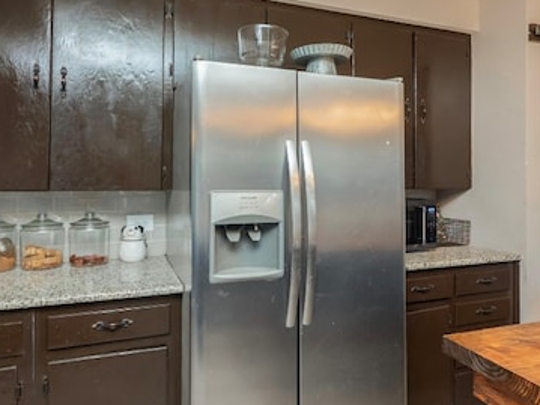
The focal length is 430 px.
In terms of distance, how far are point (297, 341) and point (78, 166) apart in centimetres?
129

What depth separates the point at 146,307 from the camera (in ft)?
5.77

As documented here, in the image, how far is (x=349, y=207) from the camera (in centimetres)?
181

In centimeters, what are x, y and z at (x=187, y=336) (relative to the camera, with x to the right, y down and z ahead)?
(-33, 54, 173)

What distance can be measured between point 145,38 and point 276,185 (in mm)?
1066

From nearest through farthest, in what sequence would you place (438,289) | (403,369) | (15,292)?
1. (15,292)
2. (403,369)
3. (438,289)

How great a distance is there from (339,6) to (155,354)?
2078 millimetres

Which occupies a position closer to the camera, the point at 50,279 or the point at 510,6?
the point at 50,279

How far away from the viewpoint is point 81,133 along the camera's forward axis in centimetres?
202

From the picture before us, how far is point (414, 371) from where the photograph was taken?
7.51ft

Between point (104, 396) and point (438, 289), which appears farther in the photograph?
point (438, 289)

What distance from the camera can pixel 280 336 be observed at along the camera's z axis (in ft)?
5.70

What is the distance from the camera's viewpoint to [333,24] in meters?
2.48

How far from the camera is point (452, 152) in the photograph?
2.82 meters

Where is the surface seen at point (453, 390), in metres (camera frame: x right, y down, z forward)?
(1.02, 1.05, 2.41)

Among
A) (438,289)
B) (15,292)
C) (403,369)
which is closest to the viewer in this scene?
(15,292)

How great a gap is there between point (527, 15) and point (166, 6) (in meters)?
2.09

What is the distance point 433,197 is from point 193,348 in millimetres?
2216

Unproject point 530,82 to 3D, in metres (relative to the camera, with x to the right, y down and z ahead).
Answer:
(1.56, -0.72, 2.52)

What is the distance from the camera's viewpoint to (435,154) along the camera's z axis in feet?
9.10

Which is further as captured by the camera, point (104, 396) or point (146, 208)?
point (146, 208)

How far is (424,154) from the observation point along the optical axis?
2735mm

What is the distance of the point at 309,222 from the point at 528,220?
164 centimetres
